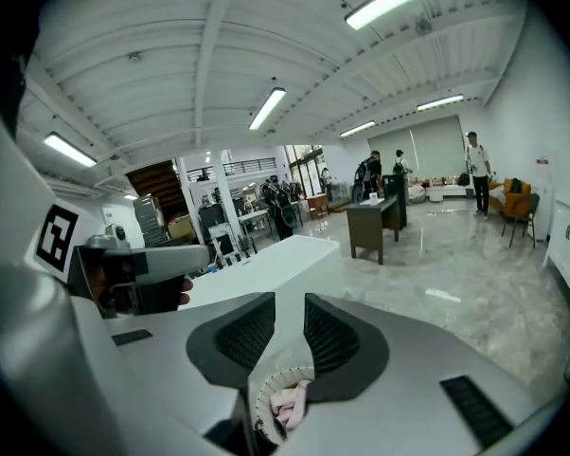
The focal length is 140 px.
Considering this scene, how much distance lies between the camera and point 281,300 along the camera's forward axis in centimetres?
91.4

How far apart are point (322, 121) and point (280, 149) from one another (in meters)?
1.979

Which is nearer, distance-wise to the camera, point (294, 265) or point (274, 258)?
point (294, 265)

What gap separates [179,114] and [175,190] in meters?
2.755

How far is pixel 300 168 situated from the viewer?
5.119 metres

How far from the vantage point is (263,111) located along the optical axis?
2.002 meters

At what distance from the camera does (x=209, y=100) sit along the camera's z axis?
5.639 ft

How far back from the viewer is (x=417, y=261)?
1371mm

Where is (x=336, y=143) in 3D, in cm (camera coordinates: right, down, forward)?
(199.3, -326.5, 488.2)

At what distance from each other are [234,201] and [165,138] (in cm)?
226.6

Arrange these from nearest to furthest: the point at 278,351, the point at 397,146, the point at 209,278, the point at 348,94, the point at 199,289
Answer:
the point at 278,351 → the point at 199,289 → the point at 209,278 → the point at 348,94 → the point at 397,146

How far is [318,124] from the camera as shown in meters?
3.585

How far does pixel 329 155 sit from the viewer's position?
5.397 metres

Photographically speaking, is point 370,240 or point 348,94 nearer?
point 370,240

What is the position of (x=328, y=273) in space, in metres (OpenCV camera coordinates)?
(0.361, 0.385, 1.156)

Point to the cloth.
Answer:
[290,403]

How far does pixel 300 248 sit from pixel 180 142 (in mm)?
3687

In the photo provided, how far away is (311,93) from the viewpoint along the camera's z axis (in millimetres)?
2033
